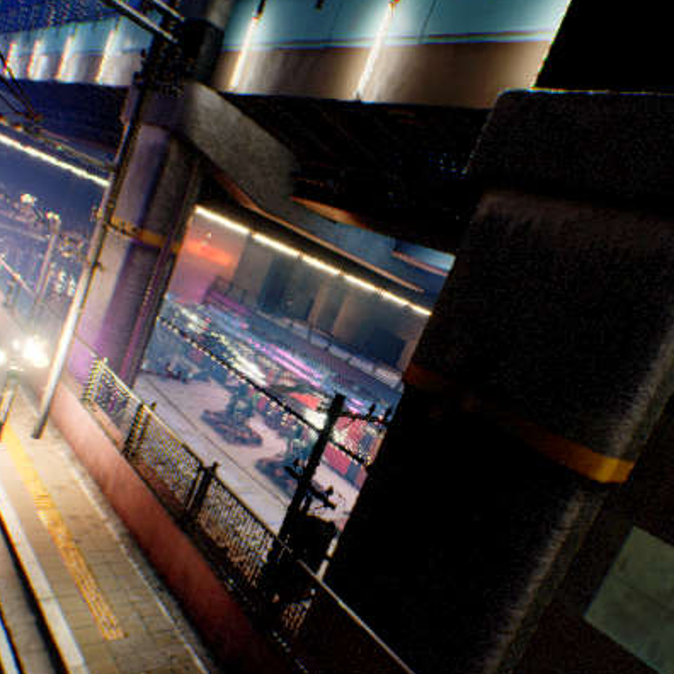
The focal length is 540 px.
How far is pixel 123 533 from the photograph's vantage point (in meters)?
9.88

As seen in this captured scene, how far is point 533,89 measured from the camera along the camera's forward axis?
8.17 meters

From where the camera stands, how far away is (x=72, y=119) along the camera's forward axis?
35.1 m

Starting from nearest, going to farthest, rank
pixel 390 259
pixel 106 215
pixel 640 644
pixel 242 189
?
pixel 106 215 < pixel 640 644 < pixel 242 189 < pixel 390 259

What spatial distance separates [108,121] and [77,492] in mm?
24792

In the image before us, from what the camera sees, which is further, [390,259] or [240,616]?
[390,259]

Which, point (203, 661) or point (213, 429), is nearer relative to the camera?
point (203, 661)

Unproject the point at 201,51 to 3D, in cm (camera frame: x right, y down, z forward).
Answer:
(-368, -767, 1593)

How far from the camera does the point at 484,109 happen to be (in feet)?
31.3

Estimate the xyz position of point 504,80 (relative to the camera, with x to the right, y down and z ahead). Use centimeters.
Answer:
(275, -413, 939)

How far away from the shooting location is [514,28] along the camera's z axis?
31.0 feet

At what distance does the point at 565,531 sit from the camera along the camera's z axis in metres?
6.78

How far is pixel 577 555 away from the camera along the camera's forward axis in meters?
14.7

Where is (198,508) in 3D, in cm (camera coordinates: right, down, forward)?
(-232, 289, 891)

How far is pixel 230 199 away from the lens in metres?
18.7

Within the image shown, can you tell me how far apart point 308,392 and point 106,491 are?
15139mm

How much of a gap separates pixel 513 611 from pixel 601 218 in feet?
16.8

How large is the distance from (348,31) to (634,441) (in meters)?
10.3

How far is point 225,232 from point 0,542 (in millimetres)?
46260

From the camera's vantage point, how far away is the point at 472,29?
10.1 meters

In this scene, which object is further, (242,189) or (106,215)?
(242,189)

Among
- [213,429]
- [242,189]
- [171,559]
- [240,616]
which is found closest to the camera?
[240,616]

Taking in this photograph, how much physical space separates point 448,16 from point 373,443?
28.1m
